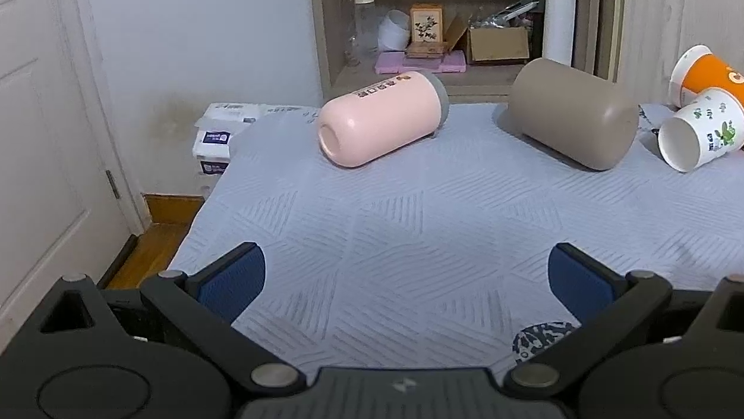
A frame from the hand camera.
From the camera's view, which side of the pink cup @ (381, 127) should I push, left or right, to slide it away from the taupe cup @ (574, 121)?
right
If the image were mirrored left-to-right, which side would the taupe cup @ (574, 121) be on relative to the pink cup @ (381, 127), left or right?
left
